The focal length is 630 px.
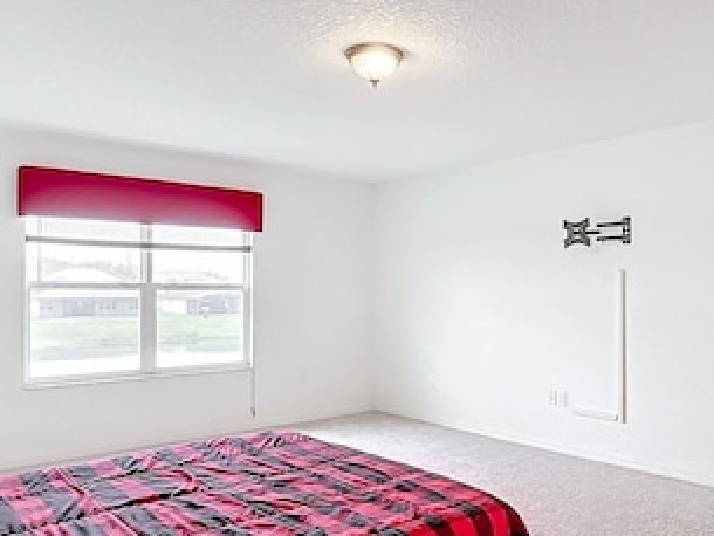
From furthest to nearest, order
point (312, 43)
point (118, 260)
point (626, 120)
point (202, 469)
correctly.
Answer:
point (118, 260) → point (626, 120) → point (312, 43) → point (202, 469)

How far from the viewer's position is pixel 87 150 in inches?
203

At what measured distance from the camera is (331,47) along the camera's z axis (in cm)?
307

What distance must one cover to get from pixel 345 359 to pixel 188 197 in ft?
7.27

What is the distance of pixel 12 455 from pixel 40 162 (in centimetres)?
211

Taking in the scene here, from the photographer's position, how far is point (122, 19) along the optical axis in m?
2.89

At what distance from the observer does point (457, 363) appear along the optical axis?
5797mm

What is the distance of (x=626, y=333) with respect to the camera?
4415 mm

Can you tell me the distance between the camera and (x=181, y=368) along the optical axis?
5.56 m

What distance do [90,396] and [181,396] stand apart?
69 centimetres

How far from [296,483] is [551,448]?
3.22 m

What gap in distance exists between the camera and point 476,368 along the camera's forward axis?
18.4ft

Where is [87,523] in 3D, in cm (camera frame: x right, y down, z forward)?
(-81, 80, 204)

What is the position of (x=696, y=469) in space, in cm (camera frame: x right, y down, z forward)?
(233, 138, 392)

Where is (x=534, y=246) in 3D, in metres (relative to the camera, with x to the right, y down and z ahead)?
(1.52, -0.17, 5.14)

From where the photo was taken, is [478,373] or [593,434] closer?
[593,434]

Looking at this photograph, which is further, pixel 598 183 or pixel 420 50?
pixel 598 183

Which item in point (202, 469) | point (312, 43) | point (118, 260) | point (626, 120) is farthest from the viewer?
point (118, 260)

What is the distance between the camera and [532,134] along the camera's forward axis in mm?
4559

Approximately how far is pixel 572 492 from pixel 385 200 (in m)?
3.72

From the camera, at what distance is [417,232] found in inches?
247

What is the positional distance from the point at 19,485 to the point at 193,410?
3.17 metres
